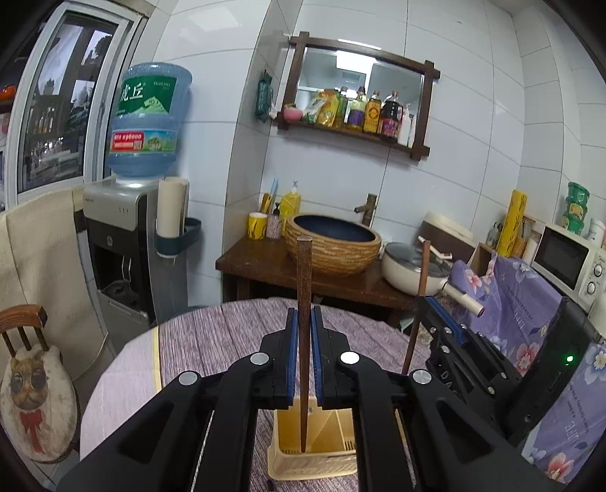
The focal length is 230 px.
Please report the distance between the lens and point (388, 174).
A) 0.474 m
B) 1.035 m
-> B)
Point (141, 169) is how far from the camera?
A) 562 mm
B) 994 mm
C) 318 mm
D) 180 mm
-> A)
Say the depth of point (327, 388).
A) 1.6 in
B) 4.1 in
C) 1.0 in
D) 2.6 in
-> D)
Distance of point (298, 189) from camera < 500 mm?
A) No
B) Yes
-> A)
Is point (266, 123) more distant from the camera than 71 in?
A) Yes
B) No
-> B)
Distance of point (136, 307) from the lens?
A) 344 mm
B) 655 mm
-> B)
